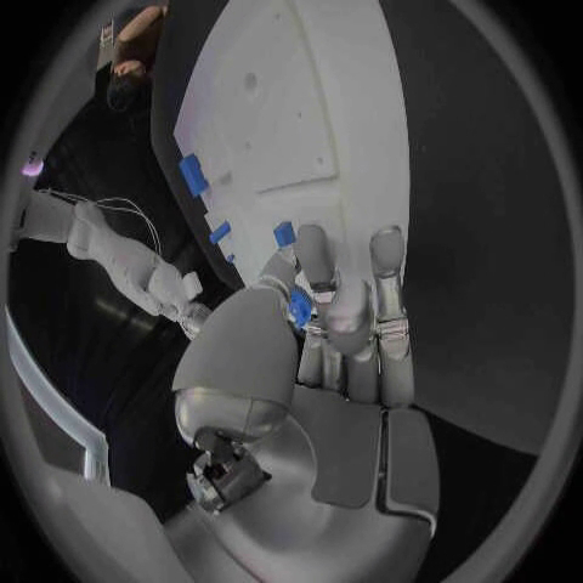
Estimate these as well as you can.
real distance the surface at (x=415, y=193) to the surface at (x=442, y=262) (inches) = 2
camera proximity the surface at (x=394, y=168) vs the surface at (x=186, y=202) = surface at (x=394, y=168)
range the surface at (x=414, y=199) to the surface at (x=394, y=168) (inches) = 1
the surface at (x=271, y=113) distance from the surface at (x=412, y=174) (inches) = 5
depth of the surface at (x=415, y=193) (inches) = 4
